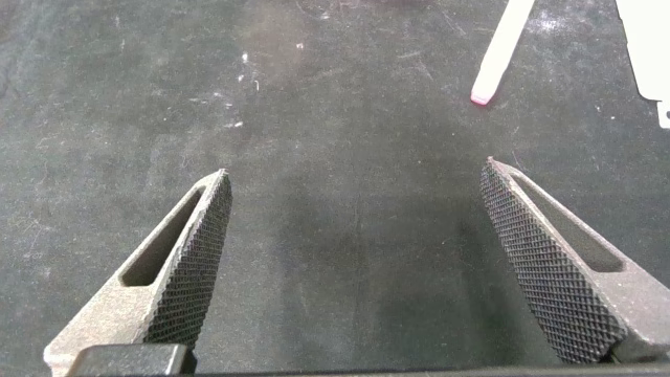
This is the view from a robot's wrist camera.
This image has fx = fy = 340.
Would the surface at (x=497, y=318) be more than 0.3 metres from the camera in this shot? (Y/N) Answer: N
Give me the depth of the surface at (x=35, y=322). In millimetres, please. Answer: Looks like 181 millimetres.
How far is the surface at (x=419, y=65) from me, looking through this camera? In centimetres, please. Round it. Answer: Its depth is about 24 centimetres.
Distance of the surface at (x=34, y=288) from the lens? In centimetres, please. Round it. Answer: It's about 19 centimetres away.
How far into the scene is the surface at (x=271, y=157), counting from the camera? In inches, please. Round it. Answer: Maybe 9 inches.
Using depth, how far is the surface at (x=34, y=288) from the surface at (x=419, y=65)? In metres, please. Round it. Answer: Approximately 0.28 metres.
